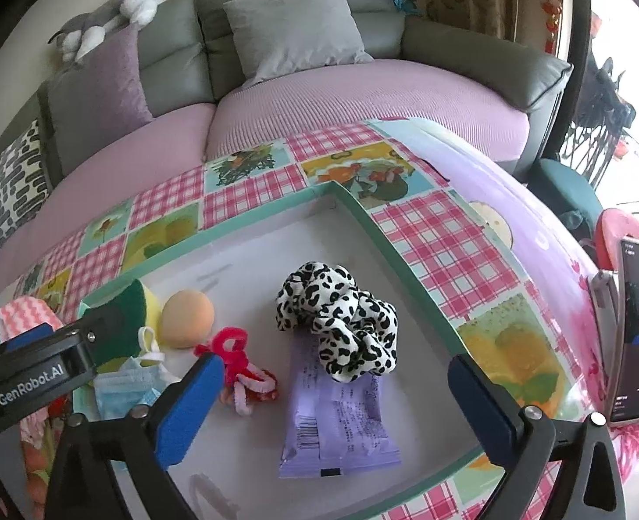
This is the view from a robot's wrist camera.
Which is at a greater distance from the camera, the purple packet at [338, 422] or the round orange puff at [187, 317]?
The round orange puff

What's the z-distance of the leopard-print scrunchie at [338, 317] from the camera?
~13.4 cm

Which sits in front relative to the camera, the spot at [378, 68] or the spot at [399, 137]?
The spot at [399, 137]

